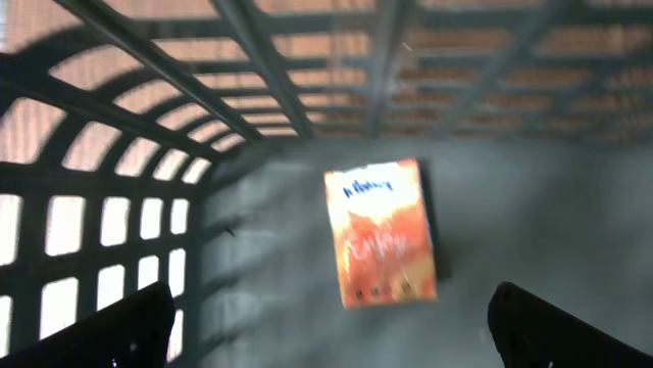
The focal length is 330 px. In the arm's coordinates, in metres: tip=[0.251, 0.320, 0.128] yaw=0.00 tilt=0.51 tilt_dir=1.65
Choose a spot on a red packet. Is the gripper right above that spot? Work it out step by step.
Red packet: at (374, 198)
Going straight down, the gripper lands at: (334, 256)
Error right in the picture ≈ 0.021 m
Error up in the picture ≈ 0.031 m
Picture right, in the arm's axes = (cos(yaw), sin(yaw)) = (cos(0.00), sin(0.00)) = (1.000, 0.000)
Picture up, in the arm's axes = (-sin(yaw), cos(yaw)) = (0.000, 1.000)
Move = error right * picture right + error up * picture up = 0.021 * (1.000, 0.000) + 0.031 * (0.000, 1.000) = (0.021, 0.031) m
Target = tip + move = (0.251, 0.320) + (0.021, 0.031) = (0.272, 0.351) m
Distance to move = sqrt(0.021^2 + 0.031^2) = 0.037 m
Lined up (within 0.02 m)? 0.037 >= 0.02, so no
